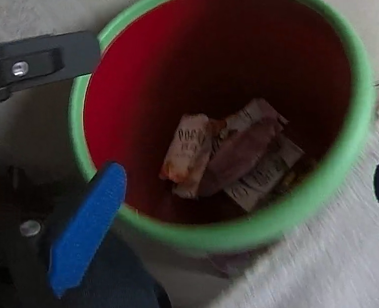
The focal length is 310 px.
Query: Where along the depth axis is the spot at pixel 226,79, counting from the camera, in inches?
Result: About 14.9 in.
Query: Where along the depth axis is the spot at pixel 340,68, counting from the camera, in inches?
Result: About 7.9 in.
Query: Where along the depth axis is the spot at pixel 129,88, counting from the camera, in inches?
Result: About 12.8 in.
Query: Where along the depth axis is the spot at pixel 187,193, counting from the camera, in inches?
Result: About 14.7 in.
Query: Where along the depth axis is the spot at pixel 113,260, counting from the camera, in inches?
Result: About 8.6 in.
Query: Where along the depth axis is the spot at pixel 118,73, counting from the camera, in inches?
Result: About 11.9 in.
